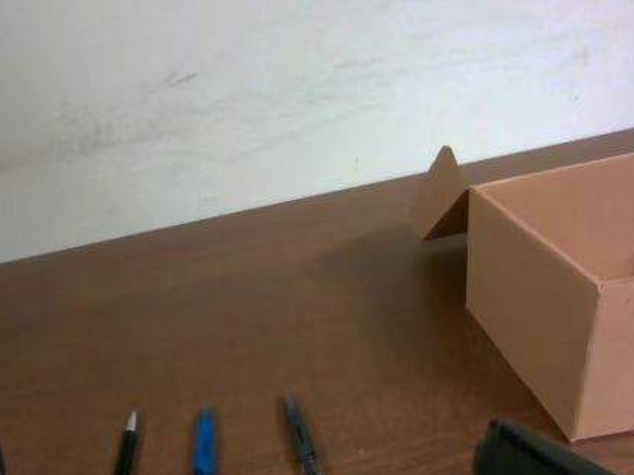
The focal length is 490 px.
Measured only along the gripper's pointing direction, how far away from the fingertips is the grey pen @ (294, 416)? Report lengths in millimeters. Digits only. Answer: 171
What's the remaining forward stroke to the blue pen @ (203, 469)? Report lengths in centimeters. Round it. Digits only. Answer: 14
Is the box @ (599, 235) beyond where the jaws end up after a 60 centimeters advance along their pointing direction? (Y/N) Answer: N
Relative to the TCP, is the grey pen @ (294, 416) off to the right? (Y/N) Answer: Y
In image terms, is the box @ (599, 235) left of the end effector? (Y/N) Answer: N
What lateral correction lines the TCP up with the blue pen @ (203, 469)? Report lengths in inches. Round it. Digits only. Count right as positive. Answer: -1
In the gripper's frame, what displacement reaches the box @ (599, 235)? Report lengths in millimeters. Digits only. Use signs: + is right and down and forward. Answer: 252, 56, 253
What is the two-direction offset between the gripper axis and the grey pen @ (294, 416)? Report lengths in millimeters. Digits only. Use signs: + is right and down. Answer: 31, 148
